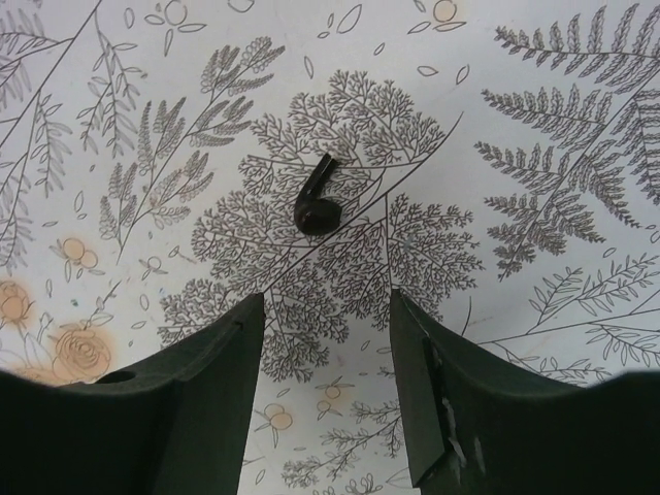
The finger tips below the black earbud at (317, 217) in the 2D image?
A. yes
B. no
A

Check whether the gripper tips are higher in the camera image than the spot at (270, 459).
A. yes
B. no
A

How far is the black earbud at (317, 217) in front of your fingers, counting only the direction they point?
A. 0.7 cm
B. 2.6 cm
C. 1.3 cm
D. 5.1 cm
B

